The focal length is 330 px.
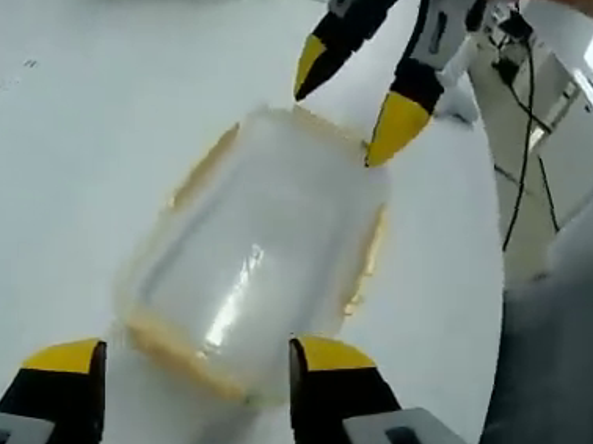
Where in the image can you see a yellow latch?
(187, 356)

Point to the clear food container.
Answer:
(258, 254)

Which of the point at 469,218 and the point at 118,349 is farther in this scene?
the point at 469,218

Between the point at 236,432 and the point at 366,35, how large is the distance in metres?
0.27

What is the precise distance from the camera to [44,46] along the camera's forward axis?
0.941ft

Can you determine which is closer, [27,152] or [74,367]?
[74,367]

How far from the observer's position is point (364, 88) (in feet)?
1.34

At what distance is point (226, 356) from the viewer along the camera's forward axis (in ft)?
0.66

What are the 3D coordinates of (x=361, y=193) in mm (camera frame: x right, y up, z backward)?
(62, 25, -309)

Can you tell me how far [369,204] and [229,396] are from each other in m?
0.20

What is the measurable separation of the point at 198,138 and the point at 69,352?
0.23 meters

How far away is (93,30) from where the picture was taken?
32.4 centimetres

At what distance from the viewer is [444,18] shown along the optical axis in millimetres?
151

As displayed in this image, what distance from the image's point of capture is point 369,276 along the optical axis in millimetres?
267

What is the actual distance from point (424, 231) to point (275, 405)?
0.21 metres

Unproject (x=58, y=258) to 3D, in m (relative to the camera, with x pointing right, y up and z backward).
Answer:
(-0.164, -0.030, -0.189)

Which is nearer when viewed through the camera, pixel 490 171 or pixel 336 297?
pixel 336 297

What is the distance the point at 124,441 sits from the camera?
0.15 meters

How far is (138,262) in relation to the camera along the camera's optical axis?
8.28 inches
